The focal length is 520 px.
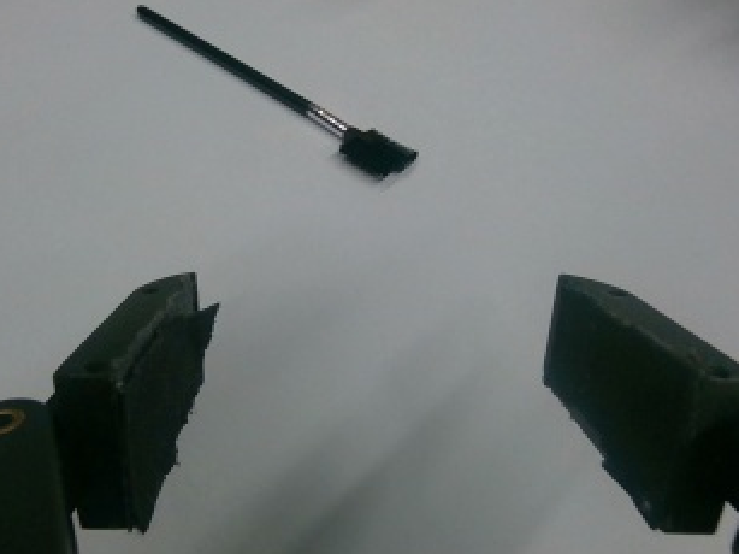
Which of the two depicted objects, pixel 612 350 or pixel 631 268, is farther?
pixel 631 268

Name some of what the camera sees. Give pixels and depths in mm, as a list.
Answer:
- brush (287,99): 227 mm

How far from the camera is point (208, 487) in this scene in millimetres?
131

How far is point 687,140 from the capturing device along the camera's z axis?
0.25 m

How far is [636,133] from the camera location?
0.25 metres

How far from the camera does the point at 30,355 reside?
14.4cm

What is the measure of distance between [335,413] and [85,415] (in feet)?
0.30

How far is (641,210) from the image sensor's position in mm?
218

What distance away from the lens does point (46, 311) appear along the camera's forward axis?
15.3cm

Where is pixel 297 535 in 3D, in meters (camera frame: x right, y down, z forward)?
(-0.018, 0.064, 0.128)

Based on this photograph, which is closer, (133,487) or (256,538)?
(133,487)

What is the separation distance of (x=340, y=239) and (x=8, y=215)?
117 millimetres

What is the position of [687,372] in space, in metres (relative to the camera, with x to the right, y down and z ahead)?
(0.041, 0.012, 0.071)

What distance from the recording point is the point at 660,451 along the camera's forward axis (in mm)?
75

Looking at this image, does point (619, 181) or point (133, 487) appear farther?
point (619, 181)

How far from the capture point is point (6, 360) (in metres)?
0.14

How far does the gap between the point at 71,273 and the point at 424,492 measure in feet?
0.42

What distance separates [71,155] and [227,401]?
121mm
